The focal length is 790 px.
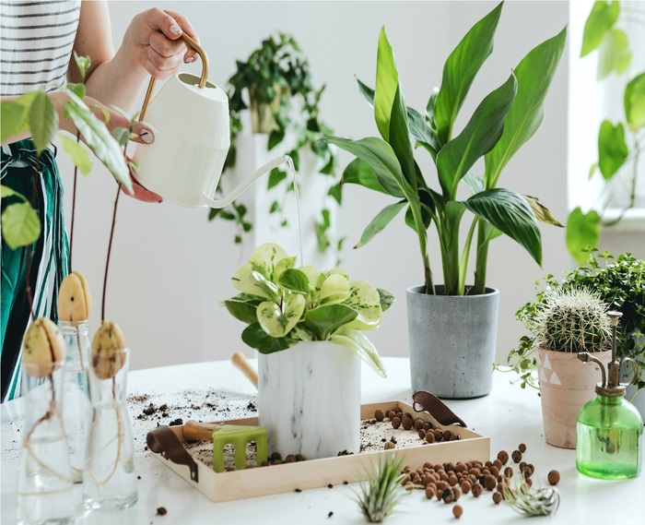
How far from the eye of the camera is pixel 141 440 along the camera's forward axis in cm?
106

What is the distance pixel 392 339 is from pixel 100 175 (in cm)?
121

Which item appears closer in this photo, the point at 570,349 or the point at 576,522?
the point at 576,522

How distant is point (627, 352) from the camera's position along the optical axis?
1096mm

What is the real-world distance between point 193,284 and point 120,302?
247mm

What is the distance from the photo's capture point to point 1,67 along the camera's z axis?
1.33 metres

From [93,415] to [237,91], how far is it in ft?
6.13

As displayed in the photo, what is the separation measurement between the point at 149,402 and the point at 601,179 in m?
1.90

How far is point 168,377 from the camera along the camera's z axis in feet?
4.68

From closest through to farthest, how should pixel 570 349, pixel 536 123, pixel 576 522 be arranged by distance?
1. pixel 576 522
2. pixel 570 349
3. pixel 536 123

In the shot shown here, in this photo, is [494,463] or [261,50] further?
[261,50]

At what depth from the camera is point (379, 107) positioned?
1.34 metres

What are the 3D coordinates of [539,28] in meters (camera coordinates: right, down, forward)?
(0.70, -0.76, 2.55)

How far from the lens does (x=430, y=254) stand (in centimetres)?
282

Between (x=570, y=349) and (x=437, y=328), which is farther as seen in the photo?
(x=437, y=328)

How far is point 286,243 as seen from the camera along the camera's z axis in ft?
8.64

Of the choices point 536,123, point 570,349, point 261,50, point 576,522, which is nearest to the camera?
point 576,522

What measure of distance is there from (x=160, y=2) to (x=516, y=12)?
1164 mm

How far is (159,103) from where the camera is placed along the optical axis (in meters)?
0.99

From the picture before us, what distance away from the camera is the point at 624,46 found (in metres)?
2.58

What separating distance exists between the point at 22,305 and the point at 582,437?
3.06 feet

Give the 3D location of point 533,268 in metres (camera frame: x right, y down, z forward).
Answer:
(0.70, 0.02, 2.63)

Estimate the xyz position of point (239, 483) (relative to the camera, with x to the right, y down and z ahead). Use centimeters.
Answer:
(-9, 24, 86)
